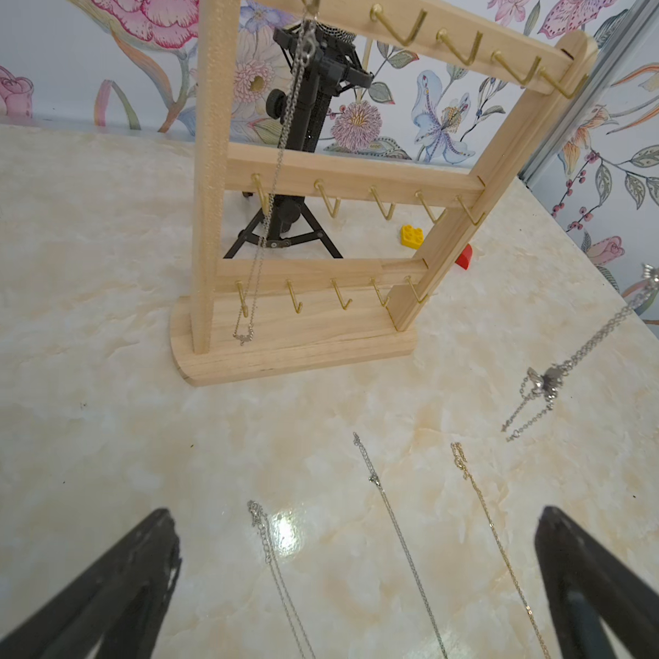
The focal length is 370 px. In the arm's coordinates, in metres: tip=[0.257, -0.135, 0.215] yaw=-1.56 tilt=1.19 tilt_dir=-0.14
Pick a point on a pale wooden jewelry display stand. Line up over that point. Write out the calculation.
Pale wooden jewelry display stand: pixel (292, 355)
Where the gripper would land: (253, 604)
Gap right in the picture: about 0.003 m
Gap up in the picture: about 0.179 m
Picture right, in the arm's axes = (cos(yaw), sin(yaw)) = (cos(-1.56), sin(-1.56)) = (0.011, -1.000)
Picture up, in the arm's axes = (-sin(yaw), cos(yaw)) = (1.000, 0.011)
Move = gap right * picture right + gap up * picture up = 0.003 * (0.011, -1.000) + 0.179 * (1.000, 0.011) = (0.179, -0.001) m
Goal = tip + move = (0.257, -0.135) + (0.179, -0.001) = (0.436, -0.136) m
Distance to move = sqrt(0.179^2 + (-0.001)^2) = 0.179 m
Lined up before the move (within 0.02 m)? 0.179 >= 0.02, so no
